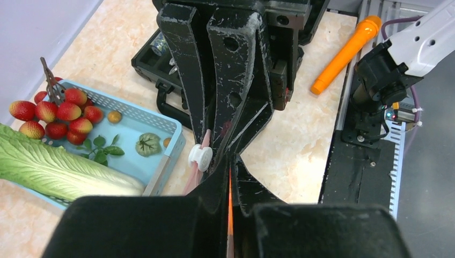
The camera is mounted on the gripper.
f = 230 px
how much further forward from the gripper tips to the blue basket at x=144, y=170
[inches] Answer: About 6.3 in
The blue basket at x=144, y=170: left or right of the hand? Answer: Left
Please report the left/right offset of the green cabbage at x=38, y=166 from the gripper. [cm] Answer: 30.8 cm to the left
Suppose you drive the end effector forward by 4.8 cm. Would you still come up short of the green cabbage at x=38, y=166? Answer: Yep
